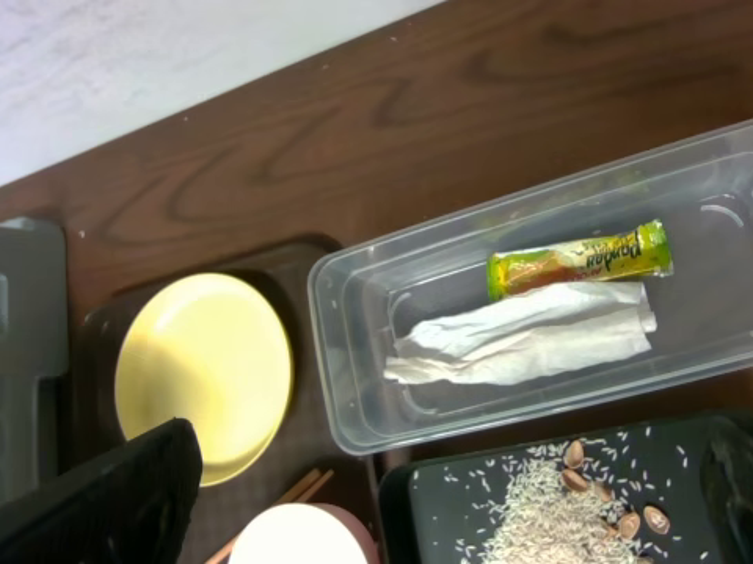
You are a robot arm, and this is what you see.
1. Could you estimate how far the yellow plate at pixel <206, 357> is from the camera? Answer in cm. Return JSON.
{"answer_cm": 47.2}
2. Work out how much the end effector should move sideways and vertically to point at the chopstick at pixel <308, 486>. Answer in cm. Return JSON. Count right and up as positive.
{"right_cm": -11.4, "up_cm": -26.0}
3. The chopstick at pixel <308, 486> — how far ahead of the fingertips along the approach axis? Answer in cm. Return JSON.
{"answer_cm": 23.9}
4. How far apart sideways are the gripper tips and the yellow plate at pixel <206, 357>, and in what direction? Answer in cm. Return JSON. Count right as positive.
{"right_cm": -22.4}
